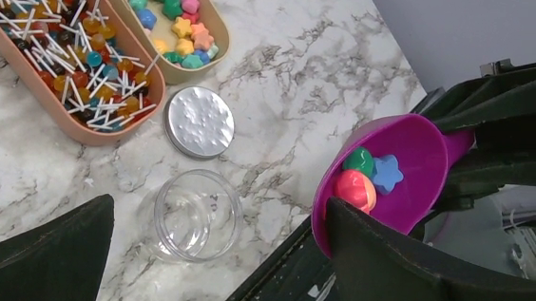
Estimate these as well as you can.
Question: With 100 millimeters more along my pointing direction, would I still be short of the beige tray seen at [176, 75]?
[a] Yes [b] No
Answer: a

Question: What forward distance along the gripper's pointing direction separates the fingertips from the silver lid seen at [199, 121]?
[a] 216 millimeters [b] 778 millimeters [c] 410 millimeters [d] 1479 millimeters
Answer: a

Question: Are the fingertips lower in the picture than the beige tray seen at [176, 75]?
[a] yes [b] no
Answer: a

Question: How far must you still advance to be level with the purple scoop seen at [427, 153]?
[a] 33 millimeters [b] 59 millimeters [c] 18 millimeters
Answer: b

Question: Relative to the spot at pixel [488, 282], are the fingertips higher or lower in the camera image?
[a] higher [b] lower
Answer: a

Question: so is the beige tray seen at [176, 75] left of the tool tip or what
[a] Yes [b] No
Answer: a

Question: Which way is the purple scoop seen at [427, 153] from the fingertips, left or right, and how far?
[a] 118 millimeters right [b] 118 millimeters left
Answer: a

